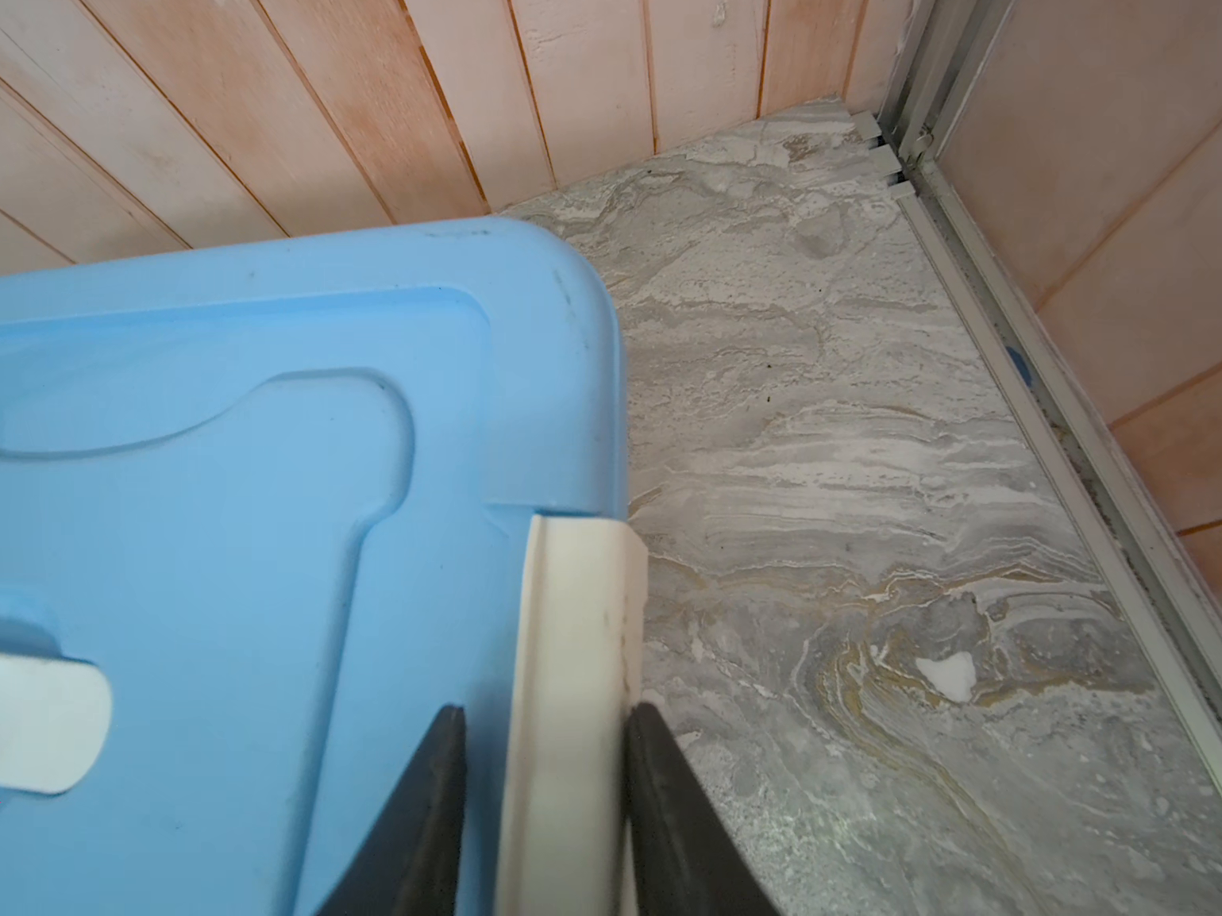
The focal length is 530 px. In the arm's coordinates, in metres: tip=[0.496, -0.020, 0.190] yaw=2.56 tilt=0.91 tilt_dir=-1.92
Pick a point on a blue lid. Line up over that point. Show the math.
Blue lid: at (203, 471)
Where the gripper would land: (538, 733)
Offset right in the image ≈ -0.085 m
Offset up in the image ≈ 0.053 m
Image right, in the arm's axes = (cos(yaw), sin(yaw)) = (cos(2.56), sin(2.56)) = (-0.836, 0.549)
Image up, in the arm's axes = (-sin(yaw), cos(yaw)) = (-0.549, -0.836)
Move = offset right × image right + offset up × image up = -0.085 × (-0.836, 0.549) + 0.053 × (-0.549, -0.836) = (0.042, -0.091) m
Goal = tip + move = (0.496, -0.020) + (0.042, -0.091) = (0.538, -0.111) m
Length of the move = √(0.042² + (-0.091)²) = 0.100 m
Lined up before moving (within 0.02 m)? 0.100 ≥ 0.02, so no
